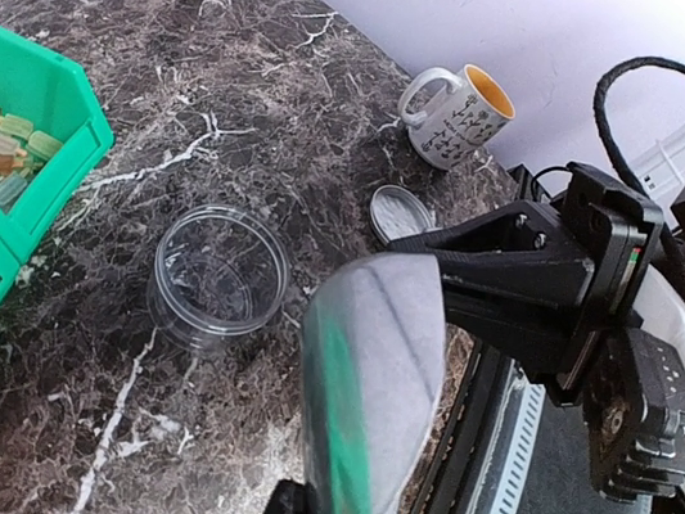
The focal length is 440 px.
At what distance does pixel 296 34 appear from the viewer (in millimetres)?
541

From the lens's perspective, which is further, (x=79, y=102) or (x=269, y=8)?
(x=269, y=8)

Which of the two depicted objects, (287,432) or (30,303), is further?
(287,432)

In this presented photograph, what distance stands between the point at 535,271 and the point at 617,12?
0.632 m

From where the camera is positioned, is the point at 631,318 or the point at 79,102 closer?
the point at 631,318

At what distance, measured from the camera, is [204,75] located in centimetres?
40.9

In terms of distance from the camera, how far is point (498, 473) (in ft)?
1.234

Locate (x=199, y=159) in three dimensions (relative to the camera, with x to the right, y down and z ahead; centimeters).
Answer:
(-12.1, -8.3, 35.8)

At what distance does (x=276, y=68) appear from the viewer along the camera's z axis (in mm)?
478

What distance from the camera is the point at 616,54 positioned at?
1.825 feet

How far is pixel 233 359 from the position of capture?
29.5cm

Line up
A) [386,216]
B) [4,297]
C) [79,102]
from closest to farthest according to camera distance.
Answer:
[4,297] → [79,102] → [386,216]

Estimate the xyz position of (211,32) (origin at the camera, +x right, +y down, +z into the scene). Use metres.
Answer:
(-0.147, -0.259, 0.448)

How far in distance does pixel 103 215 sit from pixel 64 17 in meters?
0.247

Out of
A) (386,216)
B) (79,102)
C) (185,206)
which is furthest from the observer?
(386,216)

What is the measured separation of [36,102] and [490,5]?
2.119 ft

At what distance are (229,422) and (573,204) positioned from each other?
0.788 ft

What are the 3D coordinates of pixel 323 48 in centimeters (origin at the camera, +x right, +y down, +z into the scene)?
(-2.3, -28.5, 55.8)

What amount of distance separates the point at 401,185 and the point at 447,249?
32.4 cm

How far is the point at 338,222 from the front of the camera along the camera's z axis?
414mm

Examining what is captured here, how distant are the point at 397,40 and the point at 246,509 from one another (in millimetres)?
727

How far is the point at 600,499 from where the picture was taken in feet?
1.494

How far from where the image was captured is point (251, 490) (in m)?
0.257
